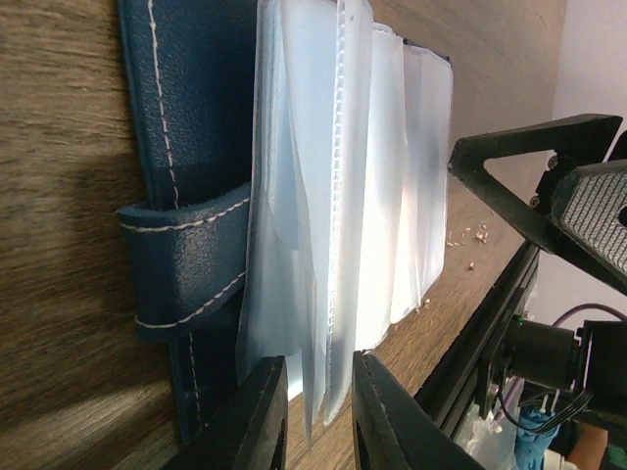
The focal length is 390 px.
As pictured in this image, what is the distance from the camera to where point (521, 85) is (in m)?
0.34

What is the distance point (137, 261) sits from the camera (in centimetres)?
6.6

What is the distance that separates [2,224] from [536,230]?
0.19 metres

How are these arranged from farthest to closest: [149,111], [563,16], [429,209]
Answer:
[563,16] > [429,209] > [149,111]

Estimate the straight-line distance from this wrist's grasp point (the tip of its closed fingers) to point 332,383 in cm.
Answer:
0.5

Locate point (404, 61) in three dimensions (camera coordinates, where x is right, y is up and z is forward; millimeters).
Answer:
(28, 58, 125)

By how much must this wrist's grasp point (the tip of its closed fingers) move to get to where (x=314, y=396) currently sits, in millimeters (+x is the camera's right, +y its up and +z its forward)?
(-1, -5, 1)

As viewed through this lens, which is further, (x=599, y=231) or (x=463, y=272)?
(x=463, y=272)

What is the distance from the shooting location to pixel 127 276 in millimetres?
70

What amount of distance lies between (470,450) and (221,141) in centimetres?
38.6

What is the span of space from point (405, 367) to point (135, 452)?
0.15 m

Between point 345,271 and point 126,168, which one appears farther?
point 345,271

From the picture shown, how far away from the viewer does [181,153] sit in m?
0.07

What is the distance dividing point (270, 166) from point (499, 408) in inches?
17.92

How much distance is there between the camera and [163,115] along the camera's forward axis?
67mm

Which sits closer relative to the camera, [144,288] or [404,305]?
[144,288]

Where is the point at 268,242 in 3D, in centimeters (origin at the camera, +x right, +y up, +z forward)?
(-1.0, -0.1, 7.9)

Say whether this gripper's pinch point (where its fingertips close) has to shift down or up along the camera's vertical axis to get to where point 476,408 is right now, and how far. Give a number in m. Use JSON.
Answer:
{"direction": "down", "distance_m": 0.126}

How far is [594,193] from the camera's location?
99 mm

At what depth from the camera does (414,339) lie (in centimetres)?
20.5

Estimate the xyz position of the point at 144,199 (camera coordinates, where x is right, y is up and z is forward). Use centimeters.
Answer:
(-3.2, 0.7, 7.1)

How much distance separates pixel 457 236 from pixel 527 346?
22.8cm

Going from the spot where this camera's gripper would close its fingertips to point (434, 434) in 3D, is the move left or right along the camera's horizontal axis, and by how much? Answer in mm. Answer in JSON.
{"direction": "right", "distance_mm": 17}

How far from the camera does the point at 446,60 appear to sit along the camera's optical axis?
0.18m

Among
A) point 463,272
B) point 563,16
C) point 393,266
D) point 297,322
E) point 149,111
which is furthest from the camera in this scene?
point 563,16

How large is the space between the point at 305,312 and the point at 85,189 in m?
0.05

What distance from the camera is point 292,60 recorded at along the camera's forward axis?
7.2 cm
